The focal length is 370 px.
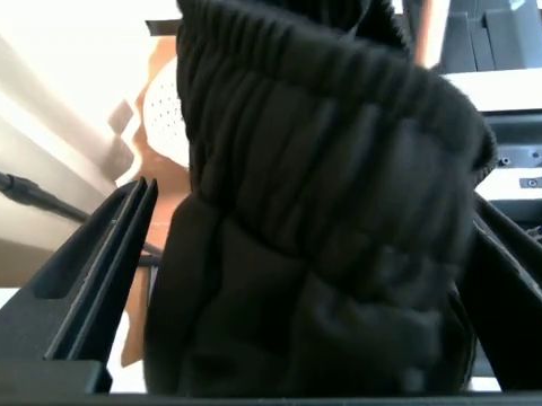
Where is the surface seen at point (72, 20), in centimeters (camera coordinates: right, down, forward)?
(-56.2, -51.8, 102.8)

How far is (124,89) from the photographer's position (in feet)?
4.50

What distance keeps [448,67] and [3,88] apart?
0.83m

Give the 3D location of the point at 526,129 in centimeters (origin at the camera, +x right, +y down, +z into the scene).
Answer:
(28.6, -8.3, 41.6)

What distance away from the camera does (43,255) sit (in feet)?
2.75

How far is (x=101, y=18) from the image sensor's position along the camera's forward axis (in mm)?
1197

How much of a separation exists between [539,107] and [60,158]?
992 mm

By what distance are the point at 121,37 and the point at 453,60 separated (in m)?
1.27

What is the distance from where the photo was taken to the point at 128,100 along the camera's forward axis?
140.1 cm

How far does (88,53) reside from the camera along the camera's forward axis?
1.11 m

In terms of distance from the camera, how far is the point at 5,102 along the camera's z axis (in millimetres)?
747

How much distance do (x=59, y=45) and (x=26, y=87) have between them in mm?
204

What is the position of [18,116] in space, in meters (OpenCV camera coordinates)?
(-0.550, -0.189, 0.788)

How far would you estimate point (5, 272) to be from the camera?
70.6cm

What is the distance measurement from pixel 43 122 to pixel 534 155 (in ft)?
3.19

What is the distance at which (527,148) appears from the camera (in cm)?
42.0

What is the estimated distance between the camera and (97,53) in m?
1.17

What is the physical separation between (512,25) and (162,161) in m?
1.17
